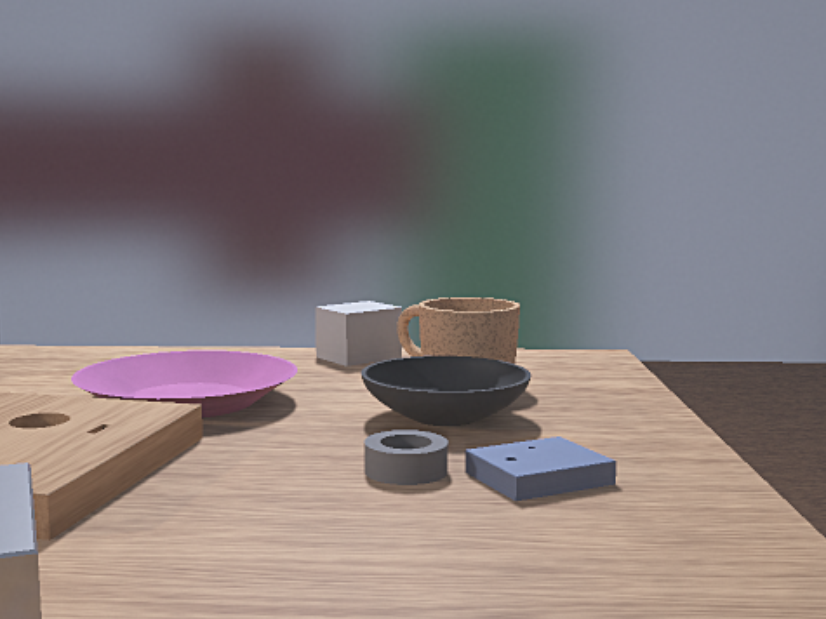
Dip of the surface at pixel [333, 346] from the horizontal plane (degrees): 90
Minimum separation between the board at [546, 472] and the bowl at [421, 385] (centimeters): 5.9
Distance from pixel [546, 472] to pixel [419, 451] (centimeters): 7.6
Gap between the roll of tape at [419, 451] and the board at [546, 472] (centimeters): 1.1
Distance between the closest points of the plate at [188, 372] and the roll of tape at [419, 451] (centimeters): 13.0
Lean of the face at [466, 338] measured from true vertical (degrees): 3
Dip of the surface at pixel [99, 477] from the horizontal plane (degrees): 89
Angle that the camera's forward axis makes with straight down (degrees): 81
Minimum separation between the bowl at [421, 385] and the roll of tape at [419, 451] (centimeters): 4.5
